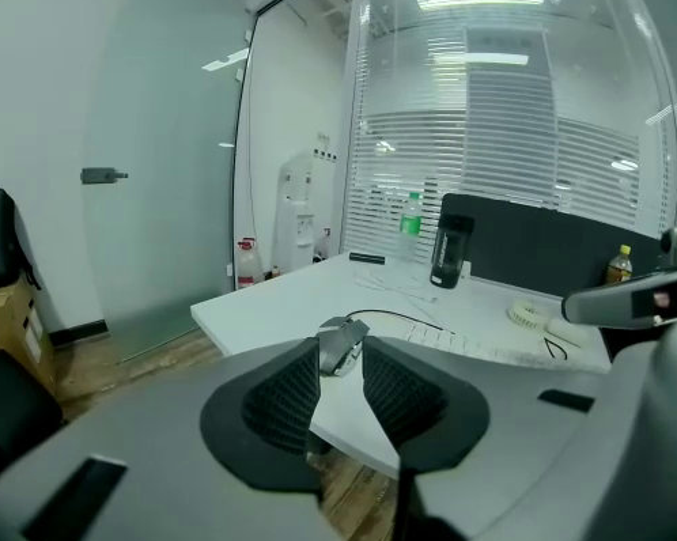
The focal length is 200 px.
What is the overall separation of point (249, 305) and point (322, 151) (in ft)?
7.868

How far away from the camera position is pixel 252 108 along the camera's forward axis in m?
1.276

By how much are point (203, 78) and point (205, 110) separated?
211mm

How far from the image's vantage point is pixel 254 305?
0.372 m

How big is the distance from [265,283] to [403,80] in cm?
84.8

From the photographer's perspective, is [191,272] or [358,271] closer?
[358,271]

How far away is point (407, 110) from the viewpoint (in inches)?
22.99

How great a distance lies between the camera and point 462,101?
1.576 ft

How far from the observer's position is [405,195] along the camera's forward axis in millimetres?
671

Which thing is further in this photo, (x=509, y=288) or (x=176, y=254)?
(x=176, y=254)

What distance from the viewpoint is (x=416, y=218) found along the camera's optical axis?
1.845ft

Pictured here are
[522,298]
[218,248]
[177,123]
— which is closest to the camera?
[522,298]

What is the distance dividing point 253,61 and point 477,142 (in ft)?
5.825

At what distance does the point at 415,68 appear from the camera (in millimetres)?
514

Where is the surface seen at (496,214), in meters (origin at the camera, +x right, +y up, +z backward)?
(0.451, 0.147, -0.480)

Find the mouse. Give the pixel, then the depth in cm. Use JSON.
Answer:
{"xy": [341, 336], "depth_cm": 26.1}

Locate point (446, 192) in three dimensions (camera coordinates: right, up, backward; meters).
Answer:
(0.361, 0.252, -0.598)

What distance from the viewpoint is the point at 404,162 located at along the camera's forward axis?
0.644m
